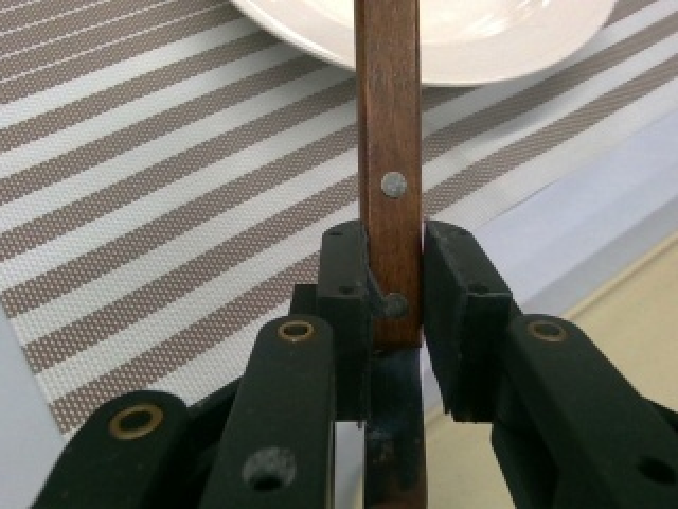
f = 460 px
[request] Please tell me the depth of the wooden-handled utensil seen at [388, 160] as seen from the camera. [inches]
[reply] 3.9
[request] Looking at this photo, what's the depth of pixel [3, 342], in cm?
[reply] 16.3
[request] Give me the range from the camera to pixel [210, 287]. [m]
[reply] 0.177
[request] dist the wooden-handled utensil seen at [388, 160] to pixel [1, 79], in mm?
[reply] 195
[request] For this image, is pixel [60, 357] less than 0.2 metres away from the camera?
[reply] Yes
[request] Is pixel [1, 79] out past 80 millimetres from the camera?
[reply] Yes
